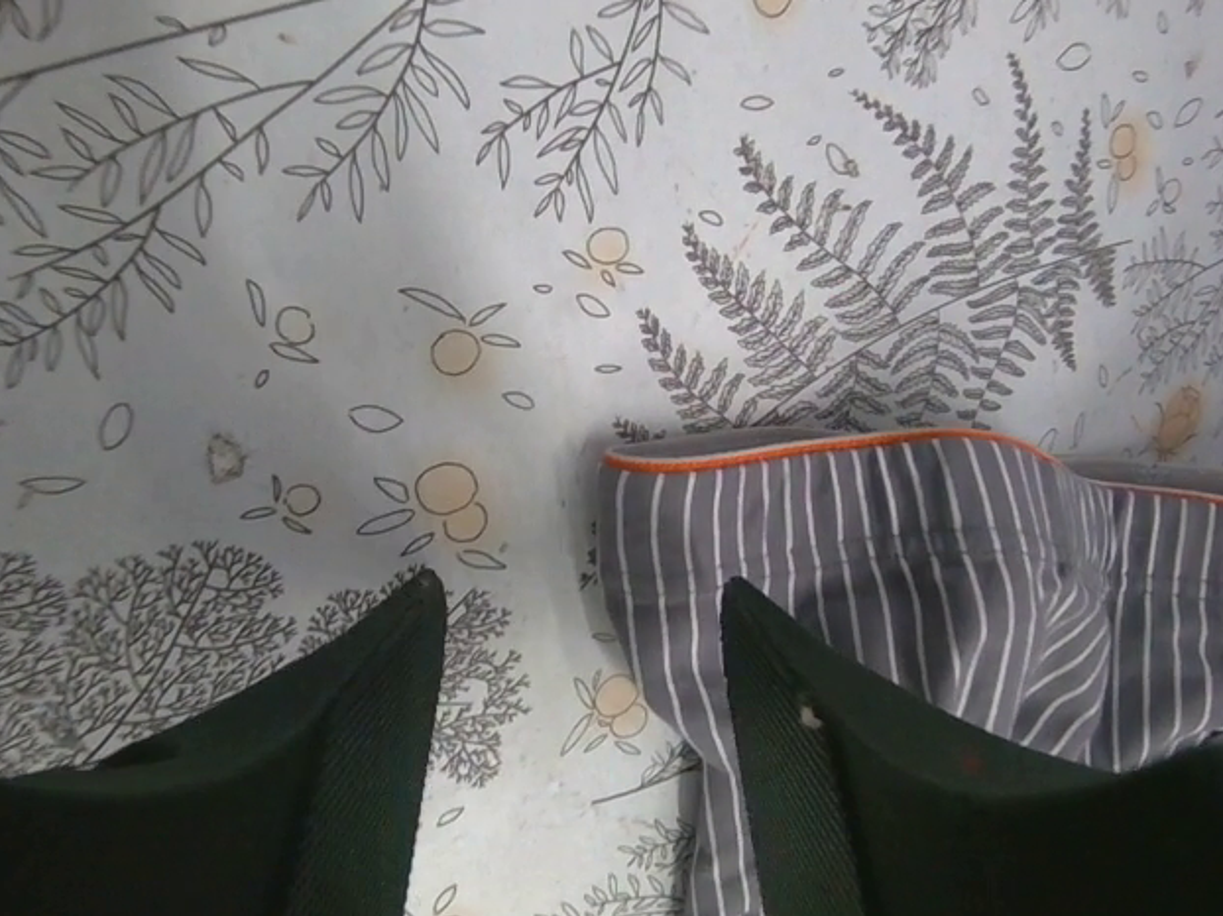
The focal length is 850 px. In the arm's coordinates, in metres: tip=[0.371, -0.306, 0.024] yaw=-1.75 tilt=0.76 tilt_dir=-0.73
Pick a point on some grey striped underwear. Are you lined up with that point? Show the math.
Grey striped underwear: pixel (1129, 610)
Going straight down, the gripper lands at: (548, 559)
Offset right in the picture ≈ 0.140 m
Offset up in the picture ≈ -0.025 m
Picture right, in the arm's axes = (cos(yaw), sin(yaw)) = (cos(-1.75), sin(-1.75)) = (-0.178, -0.984)
Picture up, in the arm's axes = (-sin(yaw), cos(yaw)) = (0.984, -0.178)
Move = offset right × picture right + offset up × picture up = 0.140 × (-0.178, -0.984) + (-0.025) × (0.984, -0.178) = (-0.050, -0.133) m
Target = tip + move = (0.371, -0.306) + (-0.050, -0.133) = (0.321, -0.439) m
Distance to move = √((-0.050)² + (-0.133)²) = 0.142 m
Lined up (within 0.02 m)? 0.142 ≥ 0.02, so no
